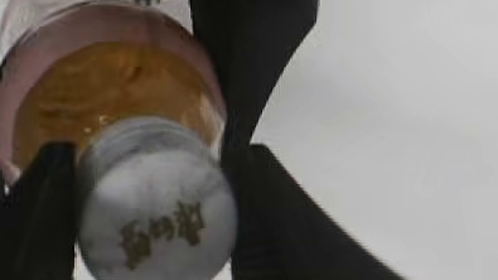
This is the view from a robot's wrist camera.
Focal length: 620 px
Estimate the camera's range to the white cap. 10.1 centimetres
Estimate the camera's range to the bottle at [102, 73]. 13.7 centimetres
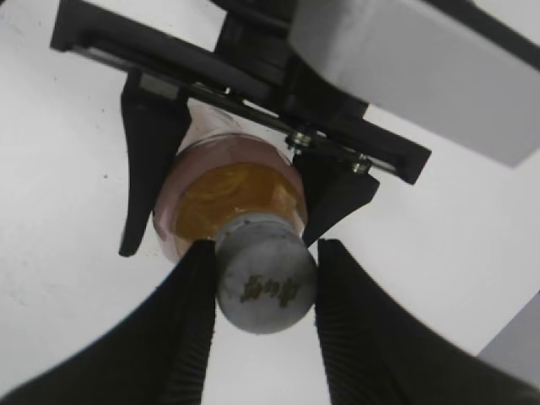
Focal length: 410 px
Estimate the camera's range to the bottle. 13.7 centimetres
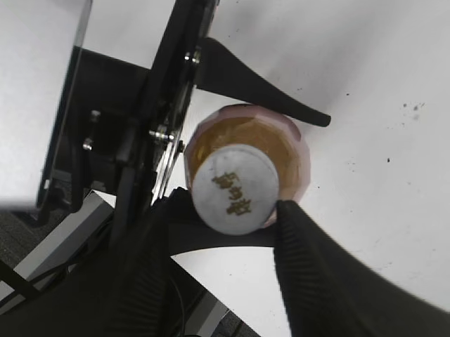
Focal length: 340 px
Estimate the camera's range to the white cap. 10.7 centimetres
